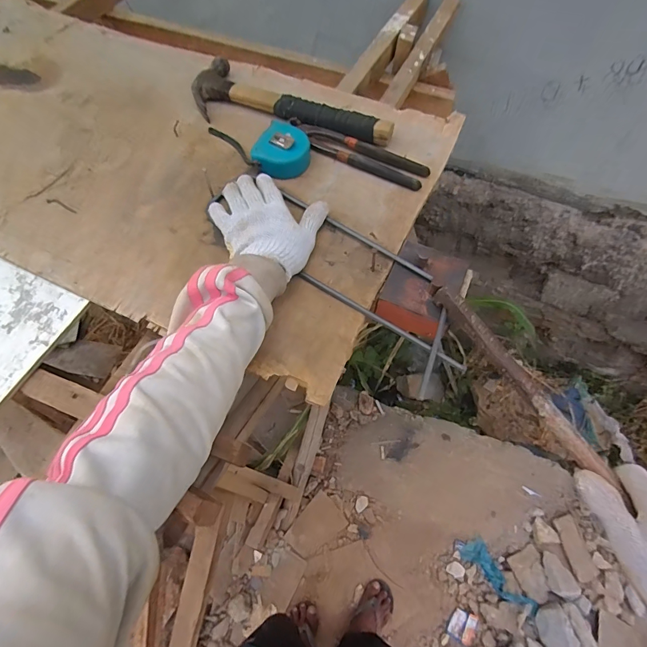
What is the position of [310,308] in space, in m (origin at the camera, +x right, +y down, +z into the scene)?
(-0.016, -0.018, 0.481)

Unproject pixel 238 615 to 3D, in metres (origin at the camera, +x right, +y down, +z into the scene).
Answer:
(-0.248, 0.848, 1.125)

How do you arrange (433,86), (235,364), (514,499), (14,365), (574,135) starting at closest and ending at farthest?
(235,364) < (14,365) < (433,86) < (574,135) < (514,499)

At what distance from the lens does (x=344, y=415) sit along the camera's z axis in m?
1.392

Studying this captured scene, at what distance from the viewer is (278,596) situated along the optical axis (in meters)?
1.157

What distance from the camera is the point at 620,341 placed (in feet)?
5.012

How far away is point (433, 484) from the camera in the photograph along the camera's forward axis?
1303 millimetres

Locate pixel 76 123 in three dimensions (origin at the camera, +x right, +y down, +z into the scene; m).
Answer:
(-0.387, -0.313, 0.606)

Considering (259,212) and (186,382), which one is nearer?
(186,382)

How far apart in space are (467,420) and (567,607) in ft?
2.706

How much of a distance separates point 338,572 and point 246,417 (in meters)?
0.807

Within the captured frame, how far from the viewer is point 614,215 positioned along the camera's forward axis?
1.251 metres

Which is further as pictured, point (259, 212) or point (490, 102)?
point (490, 102)

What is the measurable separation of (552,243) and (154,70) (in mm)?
1300

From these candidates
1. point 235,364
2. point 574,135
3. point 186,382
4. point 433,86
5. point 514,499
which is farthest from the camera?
point 514,499

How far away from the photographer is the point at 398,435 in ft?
4.432

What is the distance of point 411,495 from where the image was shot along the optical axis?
1.288 metres

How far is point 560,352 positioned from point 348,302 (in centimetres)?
165.1

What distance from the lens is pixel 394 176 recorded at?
1.820 feet

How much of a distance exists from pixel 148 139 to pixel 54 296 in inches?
11.35

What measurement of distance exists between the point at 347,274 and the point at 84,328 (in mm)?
1419

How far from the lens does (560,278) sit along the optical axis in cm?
143.8

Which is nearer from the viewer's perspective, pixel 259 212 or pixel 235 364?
pixel 235 364
